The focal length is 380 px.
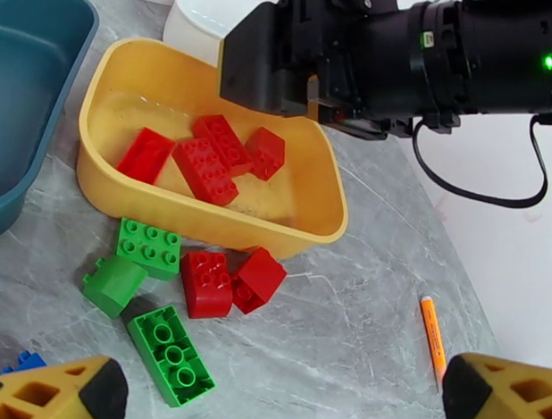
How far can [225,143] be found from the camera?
1.173ft

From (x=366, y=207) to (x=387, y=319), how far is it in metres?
0.160

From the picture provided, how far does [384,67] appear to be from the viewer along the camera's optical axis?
6.32 inches

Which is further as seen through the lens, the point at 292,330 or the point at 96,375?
the point at 292,330

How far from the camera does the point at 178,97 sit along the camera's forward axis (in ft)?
1.149

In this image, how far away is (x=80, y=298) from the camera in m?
0.222

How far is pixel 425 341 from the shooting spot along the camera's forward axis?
42.9 cm

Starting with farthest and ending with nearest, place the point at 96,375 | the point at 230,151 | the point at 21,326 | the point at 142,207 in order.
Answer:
the point at 230,151 > the point at 142,207 > the point at 21,326 > the point at 96,375

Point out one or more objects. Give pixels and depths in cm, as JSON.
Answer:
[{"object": "green lego", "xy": [147, 249], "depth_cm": 25.2}]

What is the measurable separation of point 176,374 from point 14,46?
32.7 cm

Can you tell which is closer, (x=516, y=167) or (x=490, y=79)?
(x=490, y=79)

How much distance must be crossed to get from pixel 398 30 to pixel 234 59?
89 millimetres

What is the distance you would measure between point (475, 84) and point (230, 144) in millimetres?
254

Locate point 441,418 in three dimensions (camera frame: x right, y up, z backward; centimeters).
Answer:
(20.1, -26.0, -37.2)

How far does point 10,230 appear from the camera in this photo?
20.9 centimetres

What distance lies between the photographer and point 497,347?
1.835 feet

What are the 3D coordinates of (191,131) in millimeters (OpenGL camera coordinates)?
(-84, 77, -362)

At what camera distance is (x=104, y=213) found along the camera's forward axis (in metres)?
0.265
